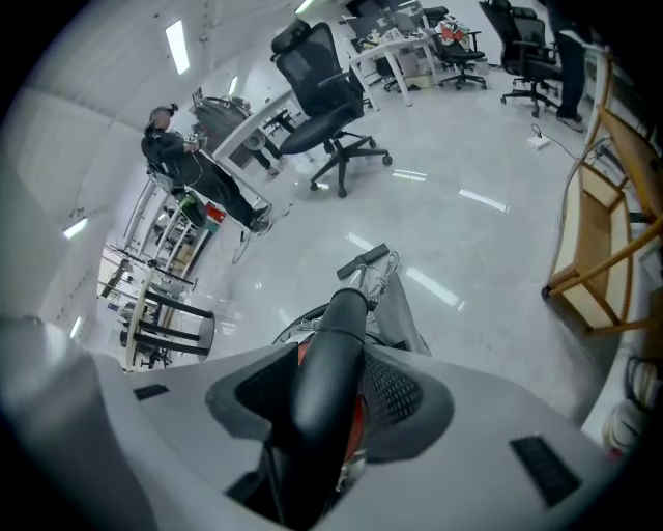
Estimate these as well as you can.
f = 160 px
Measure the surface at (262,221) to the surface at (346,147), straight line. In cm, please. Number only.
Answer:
101.2
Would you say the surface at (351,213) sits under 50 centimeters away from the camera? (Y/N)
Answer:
N.
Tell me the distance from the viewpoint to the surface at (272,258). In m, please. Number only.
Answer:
1.169
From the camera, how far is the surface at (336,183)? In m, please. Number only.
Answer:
1.140
